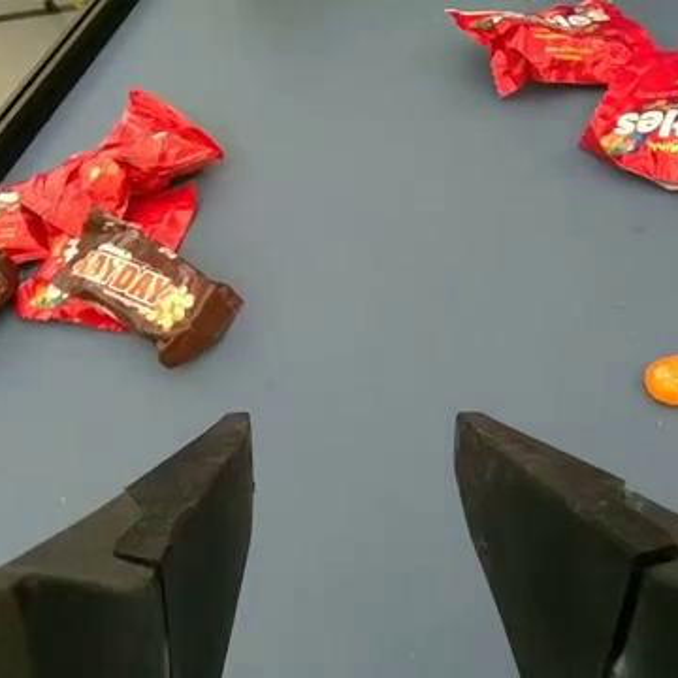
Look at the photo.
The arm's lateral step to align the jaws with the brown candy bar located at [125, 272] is 0.082 metres left.
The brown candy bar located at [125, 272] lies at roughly 0.252 metres from the camera.
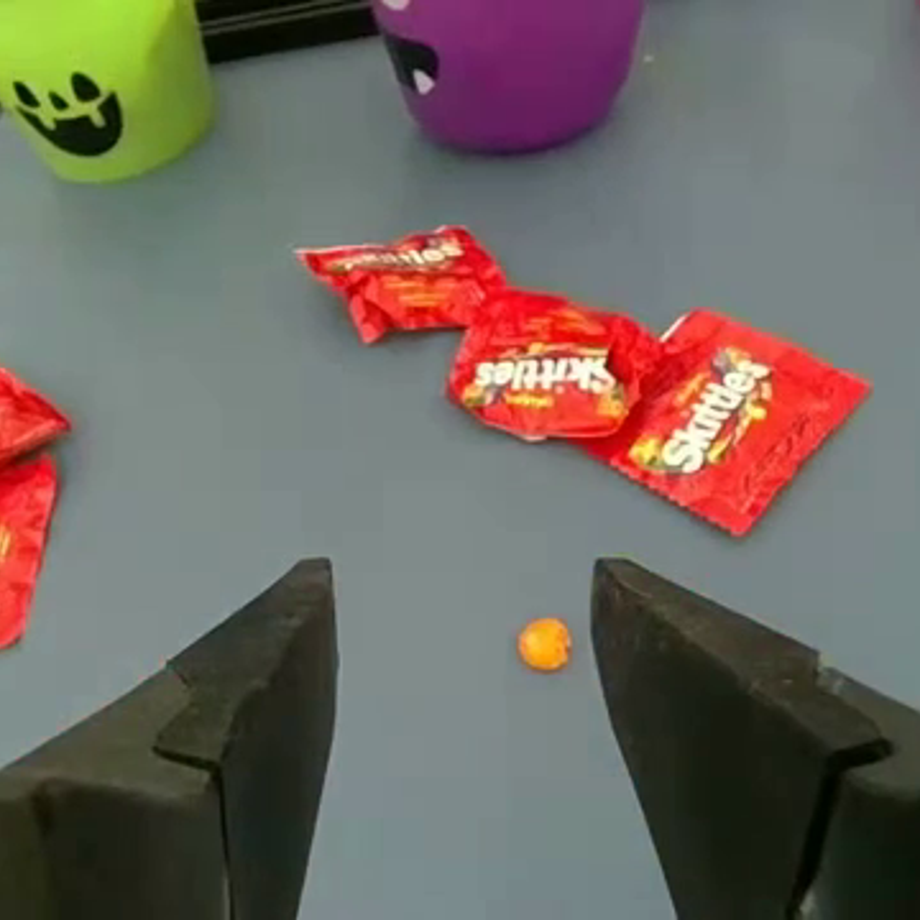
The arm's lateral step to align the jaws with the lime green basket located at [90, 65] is 0.165 metres left.
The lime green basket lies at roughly 0.422 metres from the camera.
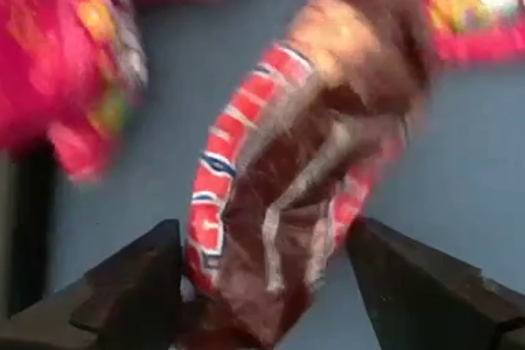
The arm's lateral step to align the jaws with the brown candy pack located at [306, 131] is 0.004 metres right.
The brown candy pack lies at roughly 0.088 metres from the camera.
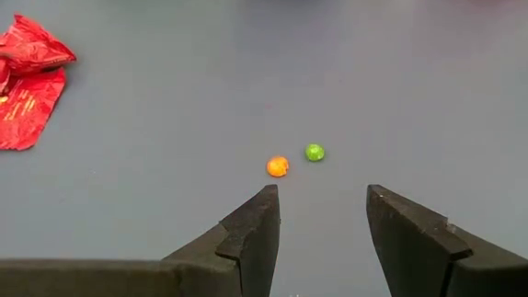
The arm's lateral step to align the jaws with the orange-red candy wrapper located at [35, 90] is 0.232 metres left.
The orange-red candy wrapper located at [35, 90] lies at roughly 0.250 metres from the camera.
